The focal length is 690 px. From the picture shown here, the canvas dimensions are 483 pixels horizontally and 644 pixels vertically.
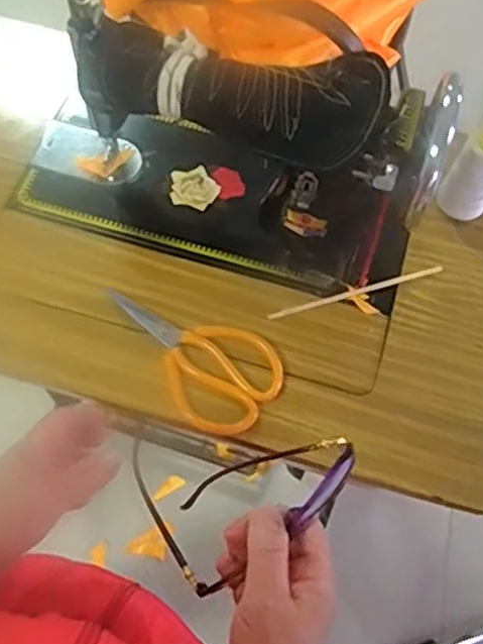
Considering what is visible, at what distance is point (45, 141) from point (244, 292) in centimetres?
28.7

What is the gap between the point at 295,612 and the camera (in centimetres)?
37.7

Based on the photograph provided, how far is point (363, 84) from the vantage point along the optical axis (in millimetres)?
569

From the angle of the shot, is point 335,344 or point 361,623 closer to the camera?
point 335,344

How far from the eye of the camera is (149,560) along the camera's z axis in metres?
1.235

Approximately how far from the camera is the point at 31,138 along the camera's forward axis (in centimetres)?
77.8

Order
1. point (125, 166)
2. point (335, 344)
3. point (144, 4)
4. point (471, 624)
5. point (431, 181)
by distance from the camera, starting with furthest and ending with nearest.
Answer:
point (471, 624) > point (144, 4) > point (125, 166) > point (335, 344) > point (431, 181)

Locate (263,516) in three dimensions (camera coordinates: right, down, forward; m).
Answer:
(0.013, 0.113, 0.404)

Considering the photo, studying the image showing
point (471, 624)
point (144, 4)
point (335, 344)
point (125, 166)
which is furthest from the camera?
point (471, 624)

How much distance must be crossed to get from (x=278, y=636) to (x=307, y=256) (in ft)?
1.384

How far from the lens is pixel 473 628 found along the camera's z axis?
121.2 centimetres

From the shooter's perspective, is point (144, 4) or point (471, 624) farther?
point (471, 624)

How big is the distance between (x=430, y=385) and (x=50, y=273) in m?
0.395

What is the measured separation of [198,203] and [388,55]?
662 mm

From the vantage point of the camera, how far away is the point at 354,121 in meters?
0.559

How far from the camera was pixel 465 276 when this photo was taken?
0.701 metres

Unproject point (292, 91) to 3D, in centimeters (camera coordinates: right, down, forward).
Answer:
(4.3, -19.2, 57.3)

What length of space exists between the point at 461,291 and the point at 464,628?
0.778 metres

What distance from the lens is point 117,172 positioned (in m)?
0.747

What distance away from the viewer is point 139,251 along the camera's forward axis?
28.60 inches

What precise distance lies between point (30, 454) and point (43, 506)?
0.036 m

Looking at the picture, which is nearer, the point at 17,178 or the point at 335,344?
the point at 335,344

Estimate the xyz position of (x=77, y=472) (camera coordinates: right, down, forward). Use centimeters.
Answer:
(-10.1, 9.2, 43.1)
